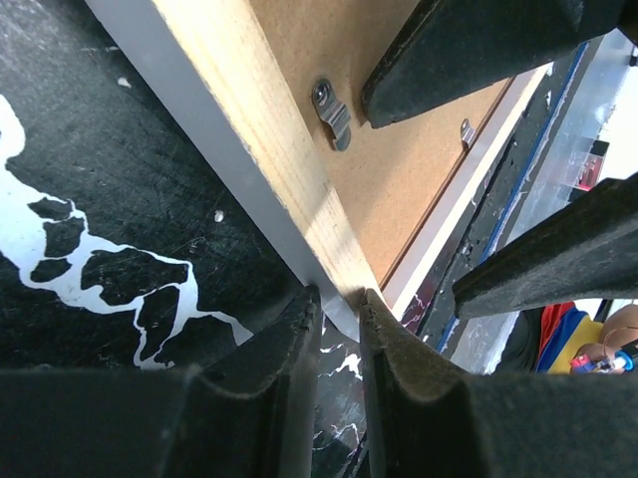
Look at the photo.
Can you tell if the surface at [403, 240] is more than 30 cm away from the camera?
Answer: No.
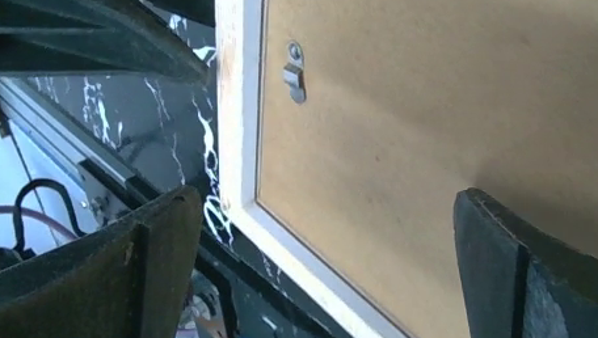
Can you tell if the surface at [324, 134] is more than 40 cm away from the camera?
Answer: No.
